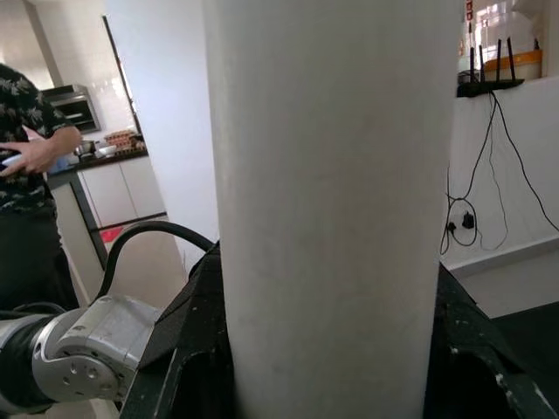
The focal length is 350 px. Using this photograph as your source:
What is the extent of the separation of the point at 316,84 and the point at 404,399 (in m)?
0.053

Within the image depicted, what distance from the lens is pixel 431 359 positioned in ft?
0.205

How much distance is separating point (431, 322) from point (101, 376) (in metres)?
0.228

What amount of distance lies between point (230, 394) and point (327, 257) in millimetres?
30

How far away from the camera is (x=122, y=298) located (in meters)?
0.247

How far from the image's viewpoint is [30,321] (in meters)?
0.250

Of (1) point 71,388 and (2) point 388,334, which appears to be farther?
(1) point 71,388

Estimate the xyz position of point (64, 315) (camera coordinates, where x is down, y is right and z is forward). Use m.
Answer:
(0.075, -0.147, 0.238)

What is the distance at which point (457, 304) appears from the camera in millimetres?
67

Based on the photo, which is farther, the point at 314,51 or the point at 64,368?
the point at 64,368

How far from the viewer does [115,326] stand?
0.228m

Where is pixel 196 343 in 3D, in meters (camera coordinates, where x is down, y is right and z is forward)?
(0.023, -0.014, 0.059)

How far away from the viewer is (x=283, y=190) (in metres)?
0.054

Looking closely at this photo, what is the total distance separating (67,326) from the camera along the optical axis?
9.06 inches

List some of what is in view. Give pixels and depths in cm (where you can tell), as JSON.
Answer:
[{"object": "leg", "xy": [332, 201], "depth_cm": 5.4}, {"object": "person", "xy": [26, 175]}]

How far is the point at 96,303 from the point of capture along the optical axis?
0.799 feet

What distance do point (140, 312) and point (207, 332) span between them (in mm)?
206
